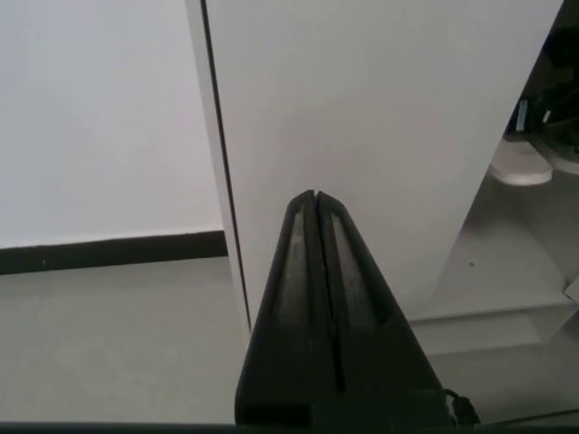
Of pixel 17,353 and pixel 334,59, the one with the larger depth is pixel 17,353.
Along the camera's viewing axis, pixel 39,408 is 594 mm out.
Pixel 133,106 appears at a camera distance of 555 mm.
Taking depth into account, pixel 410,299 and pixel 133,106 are 460 mm apart.
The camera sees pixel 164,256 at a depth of 743 mm.
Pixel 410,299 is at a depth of 498 mm.
